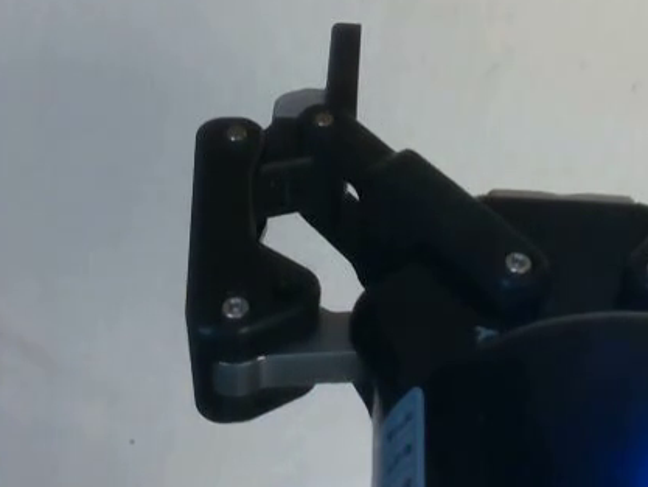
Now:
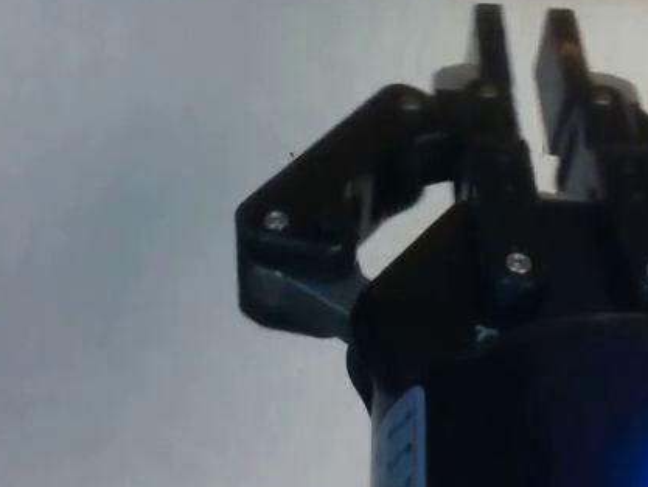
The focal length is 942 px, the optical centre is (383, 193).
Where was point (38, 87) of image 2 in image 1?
out of view
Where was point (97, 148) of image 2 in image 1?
out of view
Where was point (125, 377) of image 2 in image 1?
[146, 148]
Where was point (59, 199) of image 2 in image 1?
out of view
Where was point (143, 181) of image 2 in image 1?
out of view
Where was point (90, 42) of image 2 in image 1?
out of view
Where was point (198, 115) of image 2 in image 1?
out of view
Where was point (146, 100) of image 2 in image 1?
out of view
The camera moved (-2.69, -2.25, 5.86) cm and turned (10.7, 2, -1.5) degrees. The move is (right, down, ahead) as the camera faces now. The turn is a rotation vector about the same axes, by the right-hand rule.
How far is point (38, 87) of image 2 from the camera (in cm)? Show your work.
In image 1: out of view, so can't triangulate
Depth by eye ≈ 43.3 cm
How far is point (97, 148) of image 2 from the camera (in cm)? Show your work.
In image 1: out of view, so can't triangulate
Depth by eye ≈ 44.4 cm
